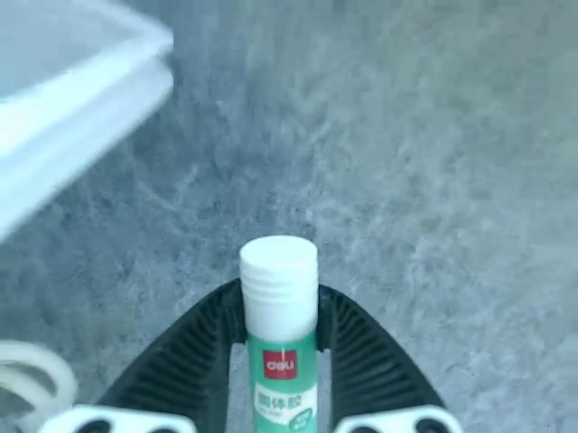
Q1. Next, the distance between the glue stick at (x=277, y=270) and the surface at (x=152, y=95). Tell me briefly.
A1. Somewhere around 10.4 cm.

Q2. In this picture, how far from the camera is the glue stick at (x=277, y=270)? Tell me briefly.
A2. That's 10.9 cm.

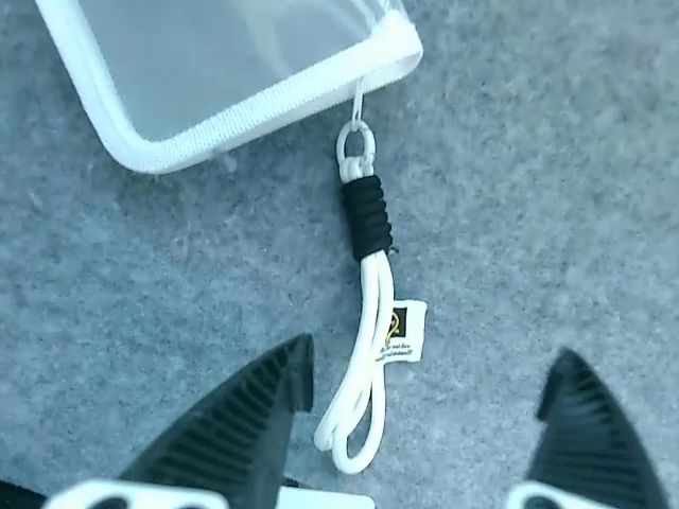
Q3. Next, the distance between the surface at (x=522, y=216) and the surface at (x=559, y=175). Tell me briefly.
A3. Somewhere around 2.3 cm.

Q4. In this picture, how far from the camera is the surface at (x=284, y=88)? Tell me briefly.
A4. That's 17.0 cm.

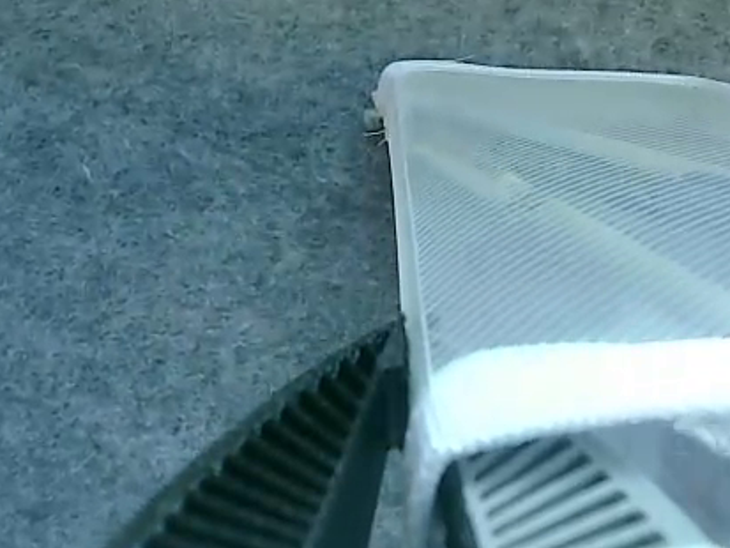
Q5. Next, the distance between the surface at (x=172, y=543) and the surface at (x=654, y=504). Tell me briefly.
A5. Somewhere around 5.3 cm.

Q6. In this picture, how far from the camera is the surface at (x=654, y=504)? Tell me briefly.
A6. That's 9.0 cm.

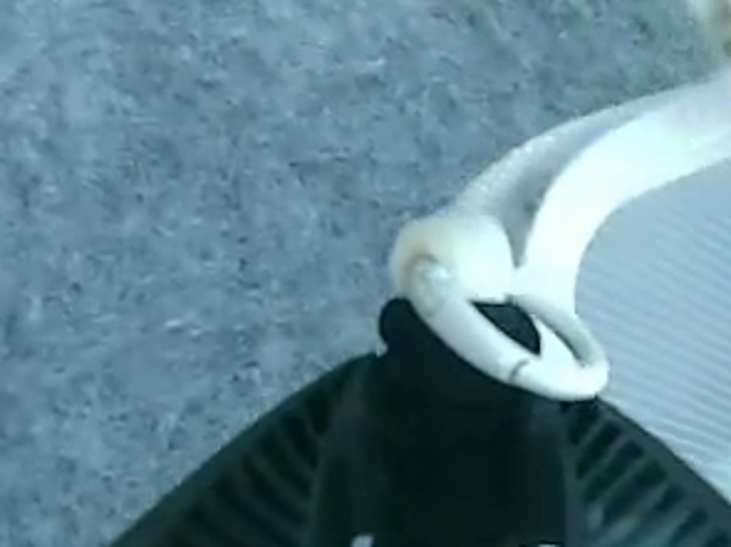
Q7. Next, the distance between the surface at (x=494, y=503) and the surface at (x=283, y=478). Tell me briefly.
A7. Somewhere around 2.5 cm.

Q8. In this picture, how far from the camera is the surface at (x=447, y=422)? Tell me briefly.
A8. That's 11.8 cm.

